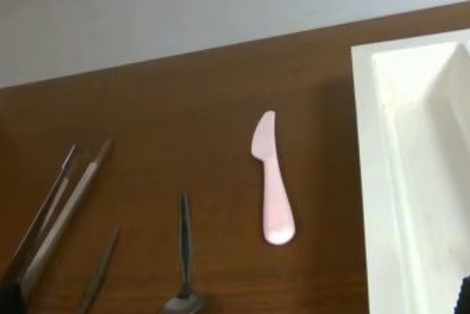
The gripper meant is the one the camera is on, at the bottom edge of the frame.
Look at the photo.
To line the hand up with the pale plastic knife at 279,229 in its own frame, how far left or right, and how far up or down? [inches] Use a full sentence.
The sideways and vertical offset from the gripper's axis to the pale plastic knife at 279,229 is 0.9 inches right and 4.8 inches down.

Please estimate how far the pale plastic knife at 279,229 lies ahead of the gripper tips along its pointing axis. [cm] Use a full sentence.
In the pointing direction, the distance still to close between the jaws and the pale plastic knife at 279,229 is 18.6 centimetres.

